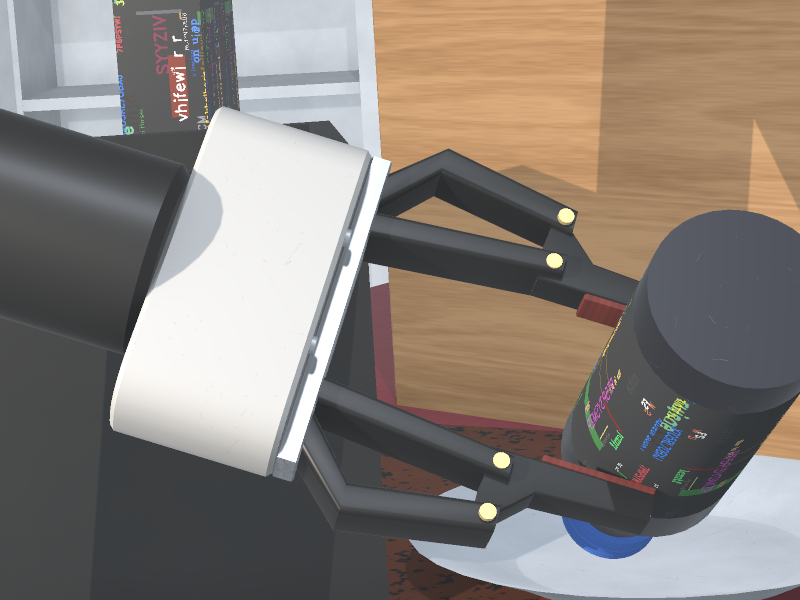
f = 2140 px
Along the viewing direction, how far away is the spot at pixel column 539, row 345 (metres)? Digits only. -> 1.362
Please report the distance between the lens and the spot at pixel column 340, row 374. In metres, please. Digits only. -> 0.977
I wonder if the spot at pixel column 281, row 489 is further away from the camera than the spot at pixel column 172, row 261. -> yes
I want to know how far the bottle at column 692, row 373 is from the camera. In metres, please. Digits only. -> 0.511
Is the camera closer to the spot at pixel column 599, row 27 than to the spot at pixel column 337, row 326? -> no
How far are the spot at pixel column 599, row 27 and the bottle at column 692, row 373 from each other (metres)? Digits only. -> 0.799
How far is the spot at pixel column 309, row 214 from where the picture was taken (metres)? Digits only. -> 0.578
